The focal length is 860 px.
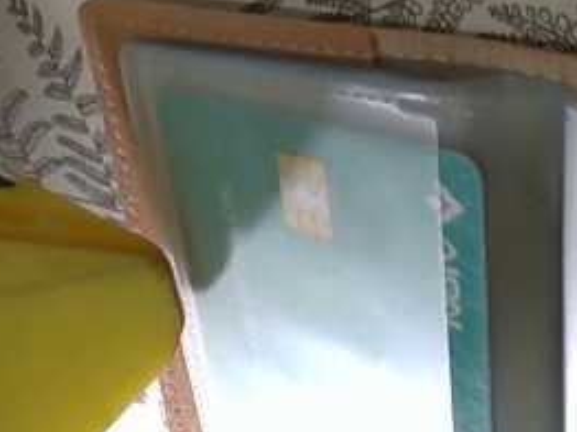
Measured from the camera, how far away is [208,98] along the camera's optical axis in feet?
0.387

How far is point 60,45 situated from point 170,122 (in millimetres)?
42

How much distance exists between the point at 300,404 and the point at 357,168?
46 mm

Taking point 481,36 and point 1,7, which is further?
point 1,7

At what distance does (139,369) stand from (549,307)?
0.060 m

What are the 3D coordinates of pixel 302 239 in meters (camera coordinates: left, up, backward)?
(-0.002, -0.003, -0.114)

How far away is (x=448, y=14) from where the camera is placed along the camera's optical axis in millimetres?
98

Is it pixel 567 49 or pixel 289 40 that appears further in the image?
pixel 289 40

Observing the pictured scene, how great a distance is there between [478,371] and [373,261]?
0.018 m

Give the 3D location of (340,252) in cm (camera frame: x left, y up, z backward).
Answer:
(-0.7, -0.5, -11.0)

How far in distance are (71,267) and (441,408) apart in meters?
0.053

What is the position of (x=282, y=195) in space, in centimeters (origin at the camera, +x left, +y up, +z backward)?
(0.0, 0.3, -11.4)

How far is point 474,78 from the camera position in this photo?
0.093 metres

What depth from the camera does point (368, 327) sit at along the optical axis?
0.367 ft

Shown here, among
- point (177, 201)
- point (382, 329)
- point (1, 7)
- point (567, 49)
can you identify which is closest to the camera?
point (567, 49)

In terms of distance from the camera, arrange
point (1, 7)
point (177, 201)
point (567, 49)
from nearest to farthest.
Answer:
point (567, 49)
point (177, 201)
point (1, 7)

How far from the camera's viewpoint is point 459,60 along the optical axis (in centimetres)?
9.6

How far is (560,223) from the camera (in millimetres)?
90

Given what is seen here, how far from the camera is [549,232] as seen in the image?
9.1 centimetres

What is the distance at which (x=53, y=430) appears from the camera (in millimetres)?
118

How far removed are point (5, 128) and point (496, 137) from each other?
0.127 m

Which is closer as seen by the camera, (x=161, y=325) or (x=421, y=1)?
(x=421, y=1)

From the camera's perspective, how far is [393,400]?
0.115 m
